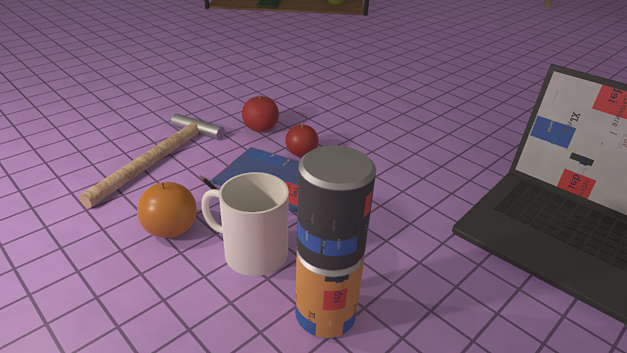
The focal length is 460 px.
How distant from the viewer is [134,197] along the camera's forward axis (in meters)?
0.73

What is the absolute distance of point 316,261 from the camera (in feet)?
1.52

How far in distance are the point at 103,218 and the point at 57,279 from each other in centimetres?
12.2

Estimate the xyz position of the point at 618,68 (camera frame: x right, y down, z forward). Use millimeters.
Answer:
(861, -303, 1298)

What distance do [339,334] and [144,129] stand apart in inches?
23.51

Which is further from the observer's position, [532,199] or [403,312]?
[532,199]

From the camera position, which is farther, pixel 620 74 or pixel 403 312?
pixel 620 74

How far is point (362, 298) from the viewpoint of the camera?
1.920ft

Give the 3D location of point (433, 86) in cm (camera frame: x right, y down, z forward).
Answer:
(29.9, -22.4, 114.7)

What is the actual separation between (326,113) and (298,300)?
1.830 ft

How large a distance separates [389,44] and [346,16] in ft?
1.00

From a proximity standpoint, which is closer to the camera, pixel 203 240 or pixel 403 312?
pixel 403 312

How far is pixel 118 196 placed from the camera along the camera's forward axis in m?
0.74

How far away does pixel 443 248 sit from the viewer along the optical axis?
666 mm

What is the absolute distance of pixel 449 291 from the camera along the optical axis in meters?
0.60

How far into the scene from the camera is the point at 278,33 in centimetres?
144.4

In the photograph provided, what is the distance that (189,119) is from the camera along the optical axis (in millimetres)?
902
